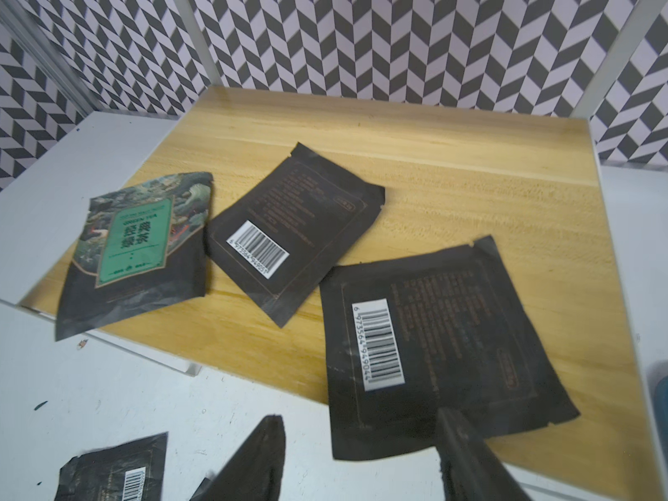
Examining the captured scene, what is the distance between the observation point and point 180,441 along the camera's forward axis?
0.25m

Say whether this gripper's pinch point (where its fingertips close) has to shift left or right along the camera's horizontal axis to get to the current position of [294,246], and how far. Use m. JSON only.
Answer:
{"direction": "left", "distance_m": 0.024}

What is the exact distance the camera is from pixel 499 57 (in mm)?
330

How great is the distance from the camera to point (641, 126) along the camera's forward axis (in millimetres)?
343

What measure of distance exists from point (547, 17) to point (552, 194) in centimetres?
25.6

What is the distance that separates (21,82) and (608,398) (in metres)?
0.83

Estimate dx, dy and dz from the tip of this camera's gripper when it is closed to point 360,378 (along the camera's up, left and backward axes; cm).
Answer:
(0.6, -0.7, -1.9)

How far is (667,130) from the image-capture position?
1.110 feet

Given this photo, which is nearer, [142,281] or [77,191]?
[142,281]

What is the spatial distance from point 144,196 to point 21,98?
0.59m

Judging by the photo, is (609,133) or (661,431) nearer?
(661,431)

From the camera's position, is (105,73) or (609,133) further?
(105,73)

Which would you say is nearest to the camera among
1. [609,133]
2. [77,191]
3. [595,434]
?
[595,434]

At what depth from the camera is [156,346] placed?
0.425 ft

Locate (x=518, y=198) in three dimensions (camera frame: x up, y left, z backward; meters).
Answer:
(0.028, -0.107, -0.160)

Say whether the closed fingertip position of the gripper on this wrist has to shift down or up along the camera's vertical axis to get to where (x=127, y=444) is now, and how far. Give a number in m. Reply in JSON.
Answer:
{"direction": "down", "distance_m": 0.112}

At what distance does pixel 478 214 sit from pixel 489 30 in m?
0.28

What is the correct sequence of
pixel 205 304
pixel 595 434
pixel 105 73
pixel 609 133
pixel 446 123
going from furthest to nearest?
1. pixel 105 73
2. pixel 609 133
3. pixel 446 123
4. pixel 205 304
5. pixel 595 434

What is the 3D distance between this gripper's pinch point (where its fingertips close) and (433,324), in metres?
0.06

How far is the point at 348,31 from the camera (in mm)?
351

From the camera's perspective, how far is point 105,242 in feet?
0.52

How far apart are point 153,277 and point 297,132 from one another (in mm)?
131

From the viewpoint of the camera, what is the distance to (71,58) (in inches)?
21.02

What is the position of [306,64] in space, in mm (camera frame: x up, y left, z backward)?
(235, 36, -390)

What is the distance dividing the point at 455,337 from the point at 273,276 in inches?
3.45

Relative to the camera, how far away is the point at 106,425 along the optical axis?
0.27 m

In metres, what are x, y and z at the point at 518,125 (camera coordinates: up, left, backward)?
(0.081, -0.128, -0.194)
